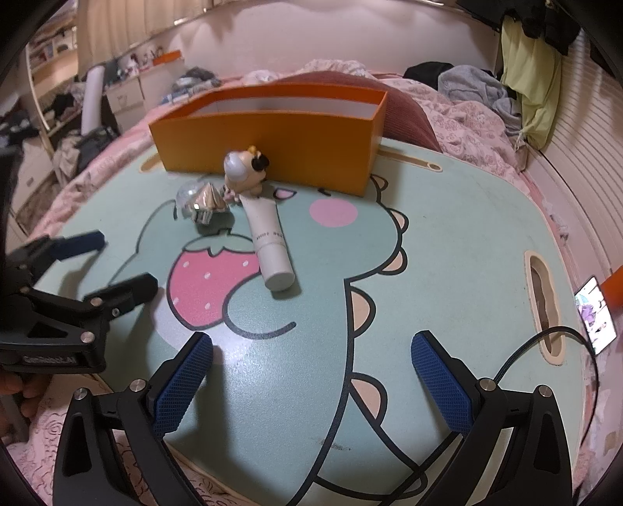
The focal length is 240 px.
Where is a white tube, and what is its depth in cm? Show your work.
Location: (267, 234)
Edge pixels: (253, 244), (283, 236)
Apparent size = sqrt((283 - 253)^2 + (244 - 236)^2) = 31 px
Physical size: about 1.8 cm
Distance from the camera = focal length * physical size / apparent size = 240 * 1.8 / 31 = 13.9 cm
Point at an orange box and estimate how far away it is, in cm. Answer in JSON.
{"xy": [319, 134], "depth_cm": 15.6}
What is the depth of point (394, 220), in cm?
17.3
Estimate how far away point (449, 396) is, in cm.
6.8
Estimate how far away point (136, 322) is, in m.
0.122
